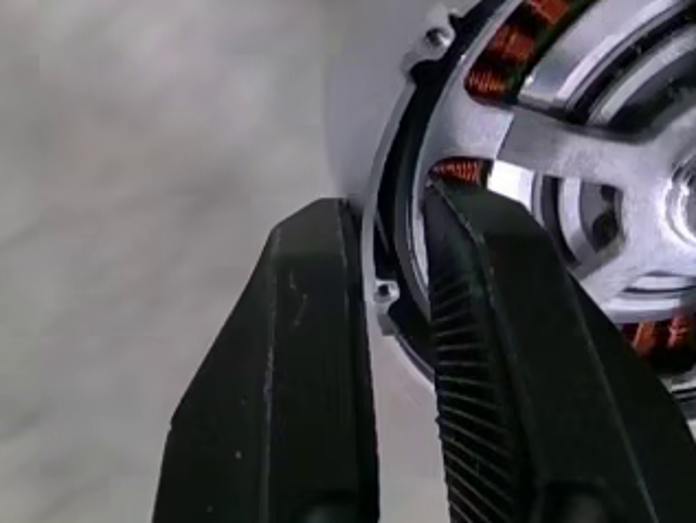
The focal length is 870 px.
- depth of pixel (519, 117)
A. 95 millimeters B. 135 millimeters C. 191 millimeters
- A
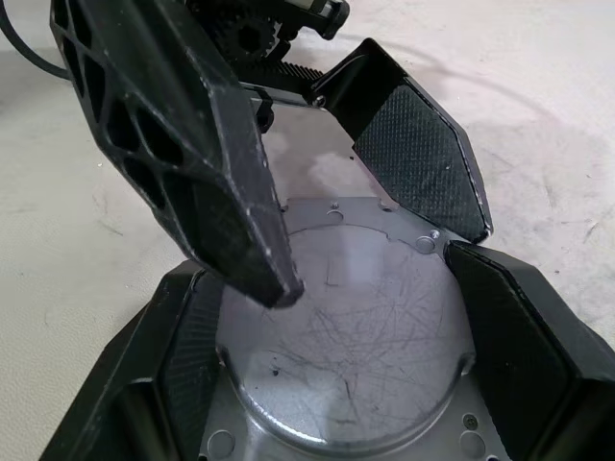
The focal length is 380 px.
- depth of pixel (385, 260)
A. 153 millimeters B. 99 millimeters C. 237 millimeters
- B
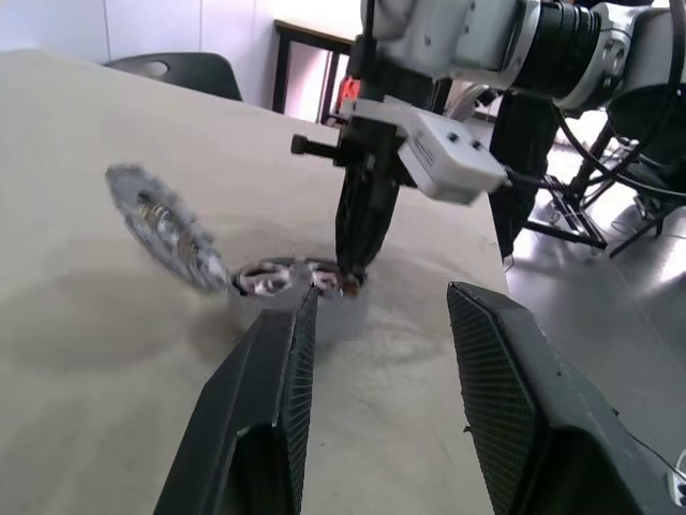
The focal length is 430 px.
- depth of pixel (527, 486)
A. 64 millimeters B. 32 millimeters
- A
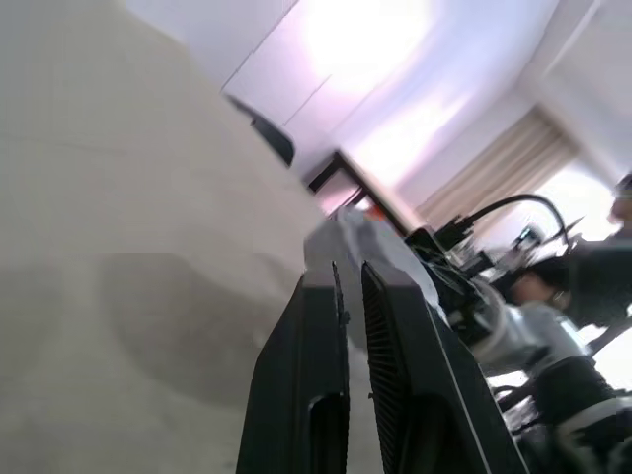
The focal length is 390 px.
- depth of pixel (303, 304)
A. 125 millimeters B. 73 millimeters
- B
